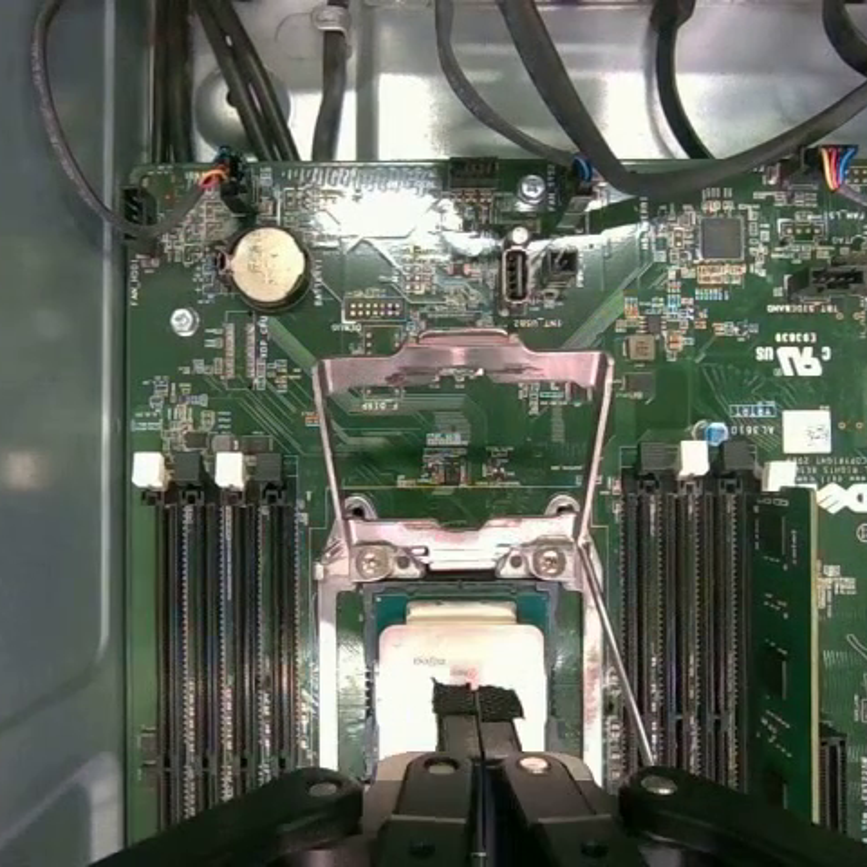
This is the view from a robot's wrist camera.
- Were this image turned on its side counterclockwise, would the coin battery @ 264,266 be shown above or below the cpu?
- below
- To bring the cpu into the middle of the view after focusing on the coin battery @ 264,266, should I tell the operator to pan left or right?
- right
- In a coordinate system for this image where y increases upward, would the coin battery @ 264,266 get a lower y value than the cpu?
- no
